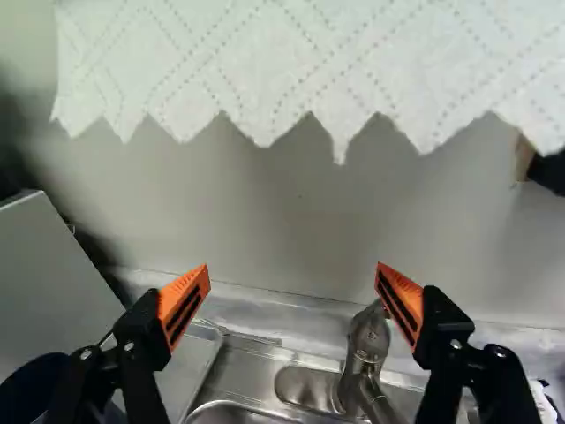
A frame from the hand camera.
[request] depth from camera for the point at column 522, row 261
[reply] I'd estimate 27.1 cm.
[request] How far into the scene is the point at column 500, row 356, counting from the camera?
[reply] Maybe 9.5 cm.
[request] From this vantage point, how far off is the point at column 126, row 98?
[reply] Somewhere near 6.6 cm.
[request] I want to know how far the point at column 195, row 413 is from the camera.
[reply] Its depth is about 33.4 cm.
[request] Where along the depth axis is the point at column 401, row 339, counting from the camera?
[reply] It's roughly 36.2 cm from the lens.
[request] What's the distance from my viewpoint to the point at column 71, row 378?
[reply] The point at column 71, row 378 sits about 8.8 cm away.
